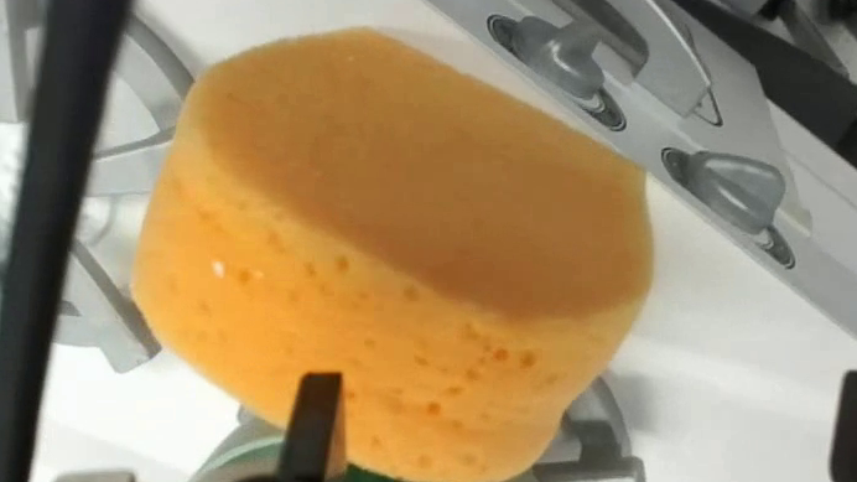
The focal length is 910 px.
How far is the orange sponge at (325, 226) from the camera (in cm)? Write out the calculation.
Real size ≈ 10.9 cm
Edge pixels: (170, 148), (606, 367)
Size in pixels = √((606 − 170)² + (367 − 148)²) = 488 px
Distance from the camera = focal length × real size ÷ size in pixels = 910 × 10.9 ÷ 488 = 20.3 cm
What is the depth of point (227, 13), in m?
0.277
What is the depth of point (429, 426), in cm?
19.1
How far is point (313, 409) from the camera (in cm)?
14.0
